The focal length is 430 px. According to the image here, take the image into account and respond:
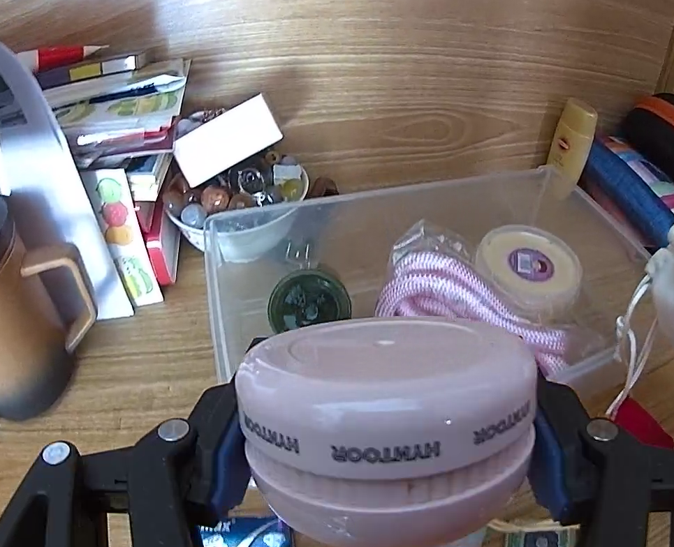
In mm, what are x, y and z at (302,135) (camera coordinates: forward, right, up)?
(346, -31, 115)

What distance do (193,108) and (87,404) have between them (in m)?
0.231

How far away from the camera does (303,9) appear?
0.902 feet

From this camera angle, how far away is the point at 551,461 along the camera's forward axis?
6.9 cm

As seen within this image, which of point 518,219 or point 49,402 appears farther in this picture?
point 518,219

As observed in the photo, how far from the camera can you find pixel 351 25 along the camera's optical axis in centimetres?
29.0

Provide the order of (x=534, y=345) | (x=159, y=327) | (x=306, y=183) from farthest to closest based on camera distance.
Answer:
(x=306, y=183) > (x=159, y=327) > (x=534, y=345)

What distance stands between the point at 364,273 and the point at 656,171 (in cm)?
30.0

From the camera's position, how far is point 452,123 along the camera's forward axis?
0.366m

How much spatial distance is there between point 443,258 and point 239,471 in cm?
16.2

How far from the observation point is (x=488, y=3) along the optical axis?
0.948 ft

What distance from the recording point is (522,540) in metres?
0.166

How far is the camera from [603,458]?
0.063 m

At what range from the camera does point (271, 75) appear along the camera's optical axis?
0.307 meters

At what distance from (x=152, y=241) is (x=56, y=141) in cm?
9.7

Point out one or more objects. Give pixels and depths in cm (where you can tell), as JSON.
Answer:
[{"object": "green reel", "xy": [310, 303], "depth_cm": 20.4}, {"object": "pink rope", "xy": [439, 289]}, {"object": "tape roll", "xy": [526, 268], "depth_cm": 22.7}, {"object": "round pink case", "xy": [387, 414], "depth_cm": 5.8}, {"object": "clear plastic bin", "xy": [589, 219]}]

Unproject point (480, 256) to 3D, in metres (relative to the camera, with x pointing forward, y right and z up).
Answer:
(0.231, 0.080, 0.009)

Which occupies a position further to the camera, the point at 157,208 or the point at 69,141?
the point at 157,208
